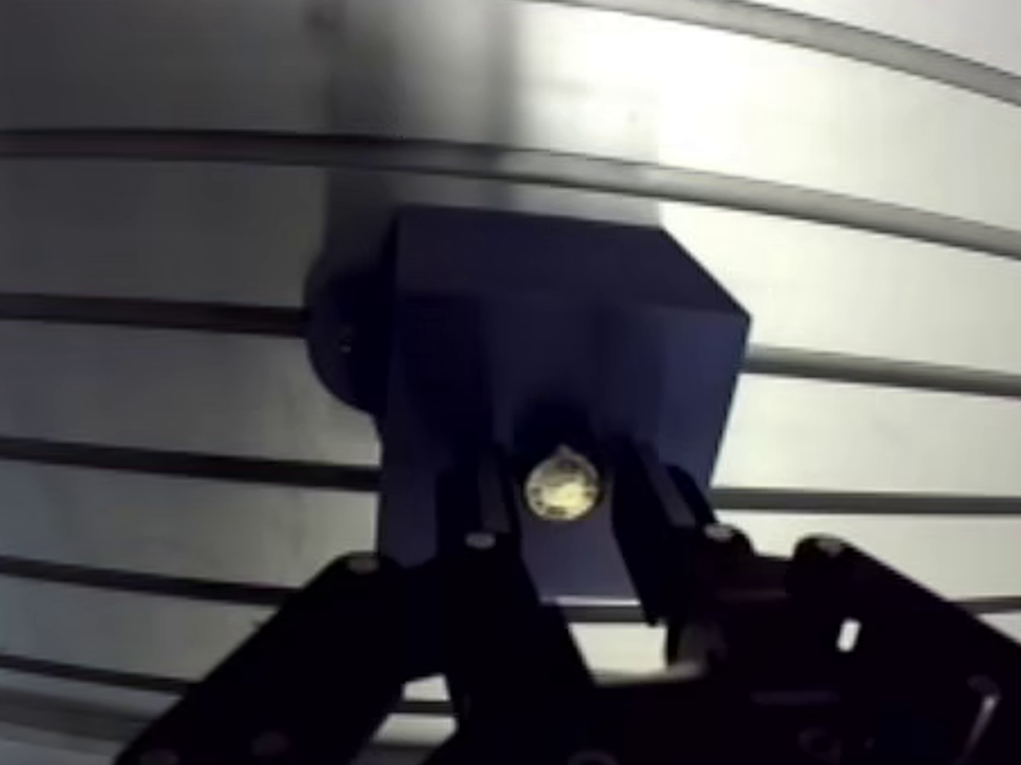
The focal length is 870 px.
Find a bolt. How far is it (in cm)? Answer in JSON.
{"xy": [564, 485], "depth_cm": 17.6}
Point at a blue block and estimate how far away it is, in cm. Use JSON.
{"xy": [553, 345], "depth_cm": 17.2}
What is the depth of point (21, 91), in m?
0.21
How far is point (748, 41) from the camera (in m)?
0.21
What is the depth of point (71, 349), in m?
0.25
